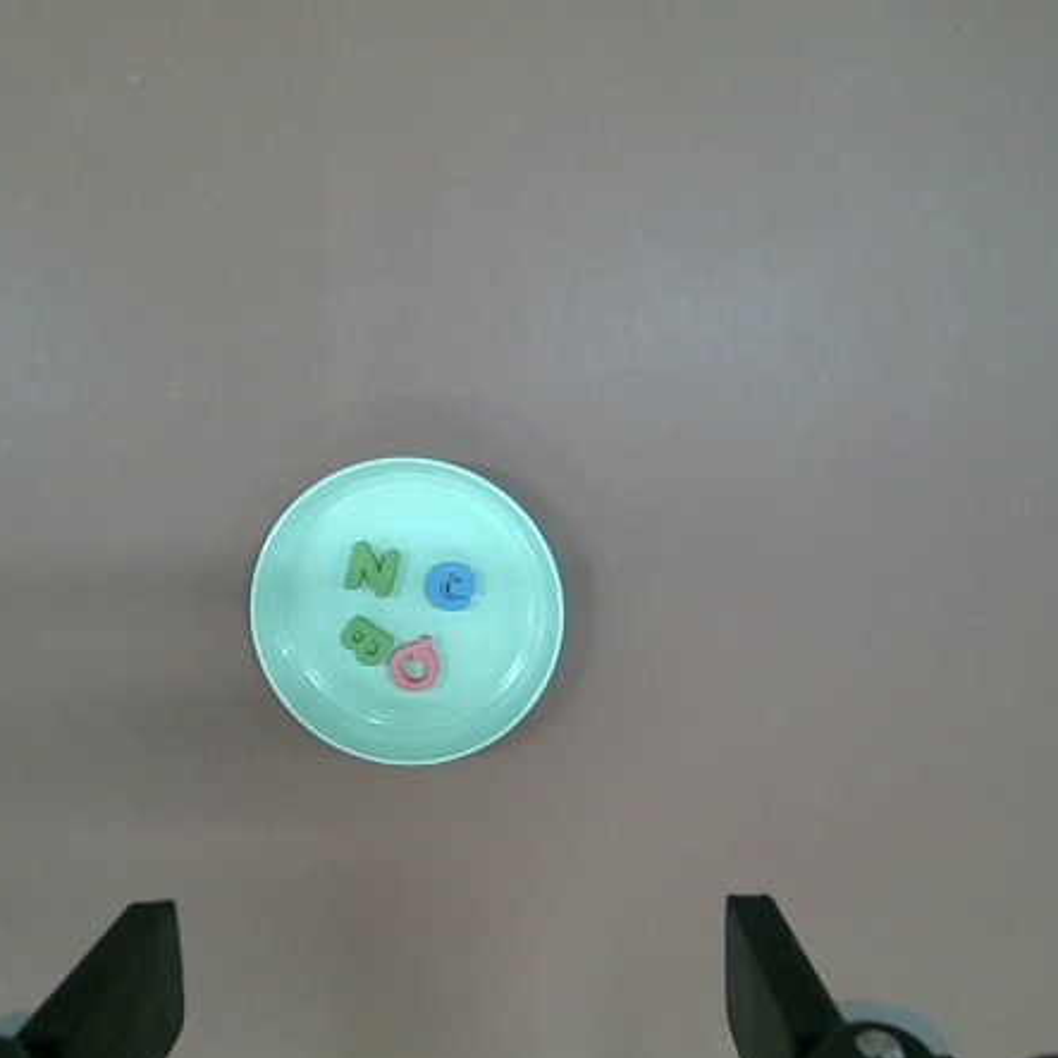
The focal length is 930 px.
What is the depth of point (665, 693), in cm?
61.2
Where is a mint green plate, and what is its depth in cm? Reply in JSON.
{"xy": [395, 705], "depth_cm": 61.1}
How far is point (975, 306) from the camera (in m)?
0.567
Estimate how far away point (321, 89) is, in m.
0.559
